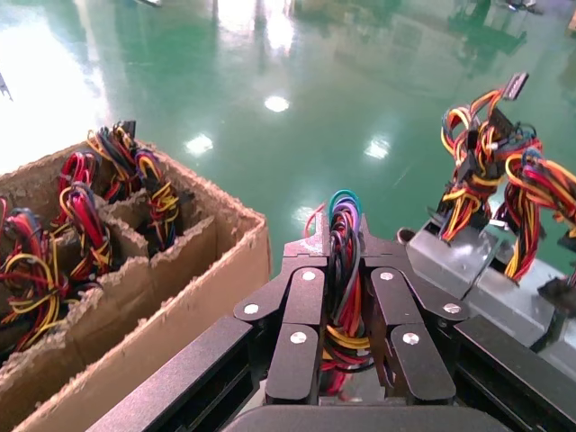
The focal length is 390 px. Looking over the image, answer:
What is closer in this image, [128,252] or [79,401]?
[79,401]

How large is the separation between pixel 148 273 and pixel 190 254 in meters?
0.050

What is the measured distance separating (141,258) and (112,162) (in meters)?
0.137

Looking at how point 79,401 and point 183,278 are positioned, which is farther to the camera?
point 183,278

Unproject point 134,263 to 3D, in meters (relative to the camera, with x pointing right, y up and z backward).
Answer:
(-0.150, -0.047, -0.395)

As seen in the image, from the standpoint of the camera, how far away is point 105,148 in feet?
1.504

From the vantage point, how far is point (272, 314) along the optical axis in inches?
3.95

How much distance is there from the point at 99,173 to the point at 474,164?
16.02 inches

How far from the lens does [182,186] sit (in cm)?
47.2

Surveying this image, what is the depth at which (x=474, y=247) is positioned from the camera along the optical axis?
344mm

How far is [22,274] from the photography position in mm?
366

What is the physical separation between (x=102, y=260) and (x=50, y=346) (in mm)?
103

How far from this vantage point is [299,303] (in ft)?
0.333

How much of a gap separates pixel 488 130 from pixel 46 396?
445 mm

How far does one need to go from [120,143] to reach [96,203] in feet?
0.253

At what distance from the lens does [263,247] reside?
42.4 cm

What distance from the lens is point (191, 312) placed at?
0.361 meters

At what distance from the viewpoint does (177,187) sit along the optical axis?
0.478 metres

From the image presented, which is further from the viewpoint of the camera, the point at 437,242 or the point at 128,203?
the point at 128,203

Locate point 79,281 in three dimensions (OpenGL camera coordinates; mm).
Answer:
(-215, -68, -418)

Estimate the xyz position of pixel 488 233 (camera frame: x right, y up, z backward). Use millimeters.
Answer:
(190, -17, -360)
